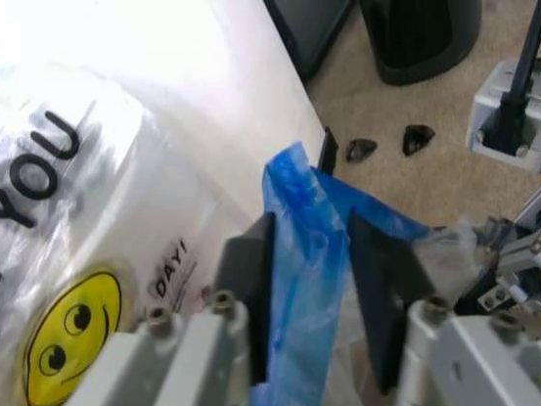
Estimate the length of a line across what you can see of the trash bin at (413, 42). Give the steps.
Actual span ≈ 21.3 cm
Edge pixels: (371, 42), (474, 42)
Span in pixels = 474 - 371 = 103 px
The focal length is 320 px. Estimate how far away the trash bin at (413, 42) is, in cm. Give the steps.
Distance = focal length · actual span / span in pixels = 320 · 21.3 / 103 = 66.2 cm
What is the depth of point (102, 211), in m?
0.287
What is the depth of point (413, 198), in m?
0.612
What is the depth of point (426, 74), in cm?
70.3
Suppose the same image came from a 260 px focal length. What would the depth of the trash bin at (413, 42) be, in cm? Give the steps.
Distance = focal length · actual span / span in pixels = 260 · 21.3 / 103 = 53.8 cm
